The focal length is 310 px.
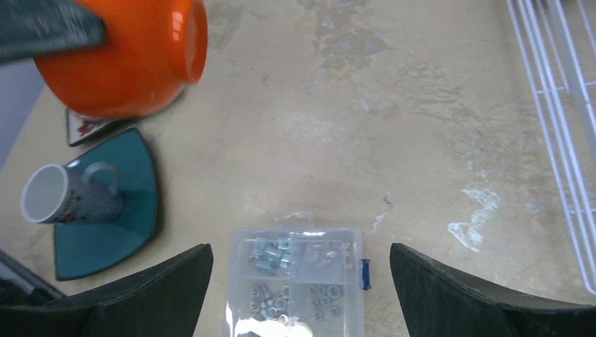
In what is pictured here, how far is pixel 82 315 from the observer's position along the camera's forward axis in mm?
59

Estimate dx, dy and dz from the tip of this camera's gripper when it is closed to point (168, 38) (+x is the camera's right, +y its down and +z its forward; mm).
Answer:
(-65, -103, 6)

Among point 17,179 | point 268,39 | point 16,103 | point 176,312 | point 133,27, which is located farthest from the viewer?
point 16,103

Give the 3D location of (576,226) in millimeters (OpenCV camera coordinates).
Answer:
(233, 46, 257)

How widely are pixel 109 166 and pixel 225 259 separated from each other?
0.183 meters

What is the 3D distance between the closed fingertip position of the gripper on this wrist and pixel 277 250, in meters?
0.187

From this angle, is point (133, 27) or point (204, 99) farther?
point (204, 99)

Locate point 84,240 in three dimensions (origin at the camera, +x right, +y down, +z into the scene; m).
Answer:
(-0.300, 0.094, 0.413)

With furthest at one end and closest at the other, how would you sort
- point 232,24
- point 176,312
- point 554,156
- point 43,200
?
point 232,24 > point 43,200 > point 554,156 > point 176,312

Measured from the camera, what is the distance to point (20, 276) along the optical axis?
0.464m

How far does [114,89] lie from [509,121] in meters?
0.330

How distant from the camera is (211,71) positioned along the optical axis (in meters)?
0.445

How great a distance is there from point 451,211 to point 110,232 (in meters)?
0.420

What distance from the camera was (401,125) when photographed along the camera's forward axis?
331 mm

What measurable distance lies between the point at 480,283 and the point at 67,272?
1.622ft

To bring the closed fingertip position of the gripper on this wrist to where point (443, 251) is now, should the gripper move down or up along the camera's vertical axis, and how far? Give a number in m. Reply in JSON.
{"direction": "down", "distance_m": 0.039}

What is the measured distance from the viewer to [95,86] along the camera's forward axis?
0.146 meters

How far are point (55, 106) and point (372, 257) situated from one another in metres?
0.613

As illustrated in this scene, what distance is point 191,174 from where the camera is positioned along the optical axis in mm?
408

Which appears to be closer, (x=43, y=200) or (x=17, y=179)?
(x=43, y=200)

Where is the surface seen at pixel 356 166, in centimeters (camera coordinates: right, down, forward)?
(5.8, -0.6, 33.6)

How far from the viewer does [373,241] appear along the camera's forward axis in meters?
0.309

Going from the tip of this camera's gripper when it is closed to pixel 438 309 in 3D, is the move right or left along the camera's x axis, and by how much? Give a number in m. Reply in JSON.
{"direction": "right", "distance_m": 0.044}

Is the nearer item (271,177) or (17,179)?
(271,177)

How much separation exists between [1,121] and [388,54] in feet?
2.253

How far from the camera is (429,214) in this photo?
29.9cm

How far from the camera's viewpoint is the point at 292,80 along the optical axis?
0.394 meters
